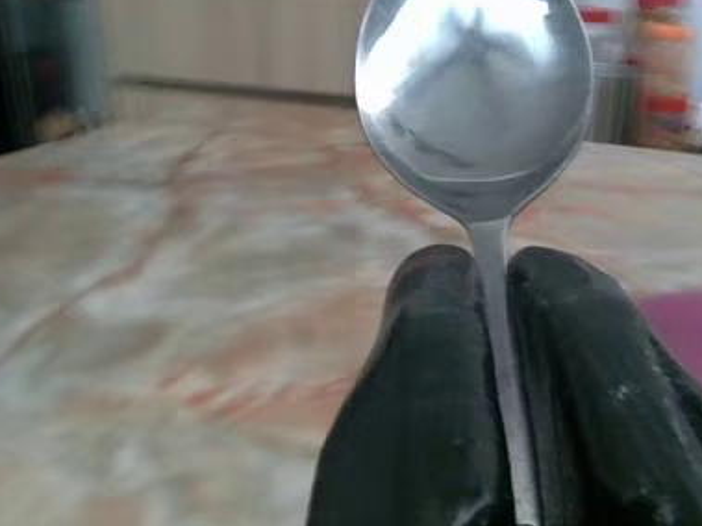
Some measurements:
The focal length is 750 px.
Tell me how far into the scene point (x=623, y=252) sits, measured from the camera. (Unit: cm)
50.6 cm
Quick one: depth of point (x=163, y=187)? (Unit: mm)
686 mm
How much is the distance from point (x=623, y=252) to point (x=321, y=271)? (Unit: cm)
20.9 cm
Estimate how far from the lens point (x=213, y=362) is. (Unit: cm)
38.0 cm
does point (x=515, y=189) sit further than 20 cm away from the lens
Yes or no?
no
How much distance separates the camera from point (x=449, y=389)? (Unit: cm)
6.5 cm
